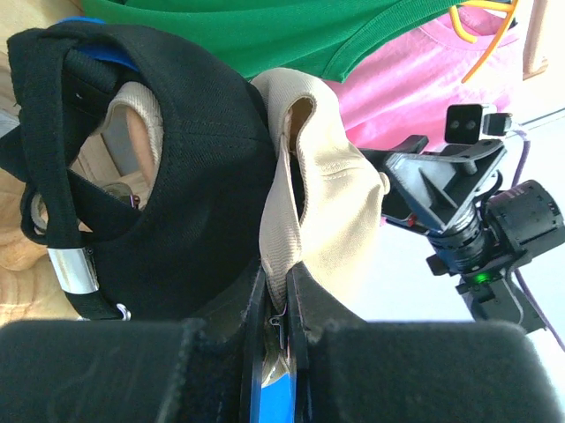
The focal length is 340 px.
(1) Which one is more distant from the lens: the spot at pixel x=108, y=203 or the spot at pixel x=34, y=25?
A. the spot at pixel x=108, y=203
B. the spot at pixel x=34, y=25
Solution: B
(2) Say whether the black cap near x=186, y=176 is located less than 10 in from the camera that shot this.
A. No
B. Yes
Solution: B
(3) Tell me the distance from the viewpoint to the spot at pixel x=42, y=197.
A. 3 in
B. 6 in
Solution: B
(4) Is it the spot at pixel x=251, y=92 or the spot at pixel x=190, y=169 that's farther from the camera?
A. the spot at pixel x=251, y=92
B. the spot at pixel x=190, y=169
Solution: A
